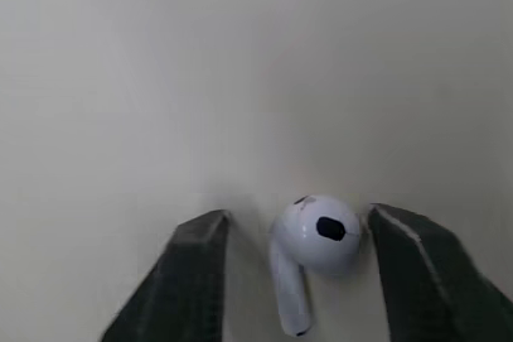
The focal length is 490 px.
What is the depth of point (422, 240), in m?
0.074
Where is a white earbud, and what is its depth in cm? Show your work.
Position in the image: (315, 235)
Opposite edges: (277, 297), (338, 201)
Apparent span = sqrt((338 - 277)^2 + (297 - 201)^2) = 114 px
True span: about 2.3 cm
Distance = focal length * true span / apparent span = 490 * 2.3 / 114 = 9.9 cm
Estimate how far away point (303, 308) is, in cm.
9.9
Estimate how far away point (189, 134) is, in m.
0.103
